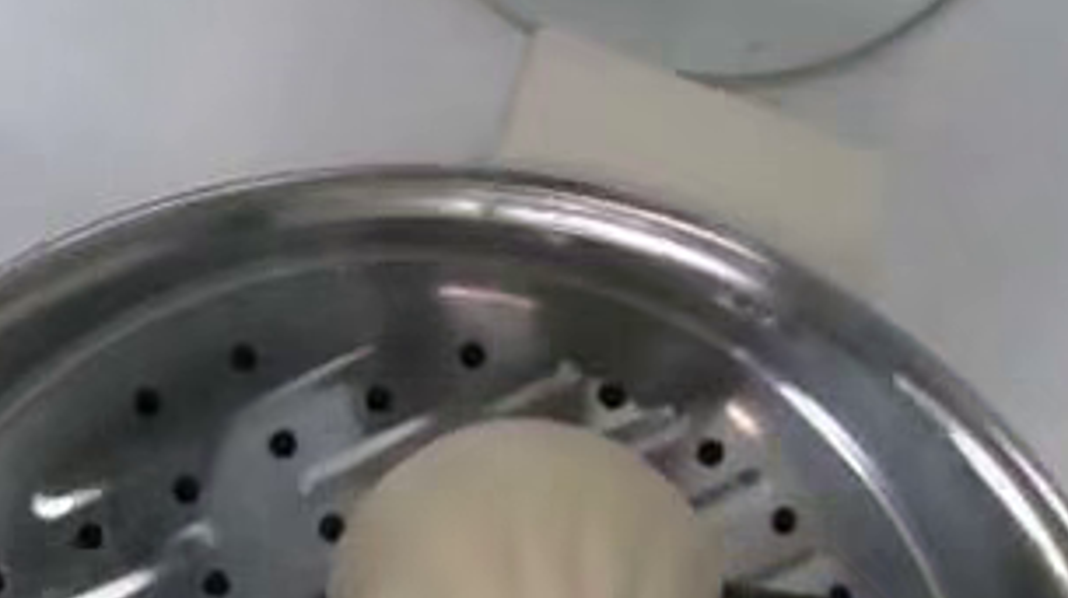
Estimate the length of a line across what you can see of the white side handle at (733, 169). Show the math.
Actual size ≈ 7.6 cm
Edges: (515, 91), (881, 223)
Apparent size = √((881 − 515)² + (223 − 91)²) = 389 px
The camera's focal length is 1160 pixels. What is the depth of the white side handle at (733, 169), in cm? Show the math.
Distance = focal length × actual size ÷ apparent size = 1160 × 7.6 ÷ 389 = 22.7 cm
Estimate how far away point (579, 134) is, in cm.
22.6
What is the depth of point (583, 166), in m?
0.23
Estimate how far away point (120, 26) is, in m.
0.43
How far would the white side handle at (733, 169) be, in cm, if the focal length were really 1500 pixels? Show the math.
Distance = focal length × actual size ÷ apparent size = 1500 × 7.6 ÷ 389 = 29.3 cm
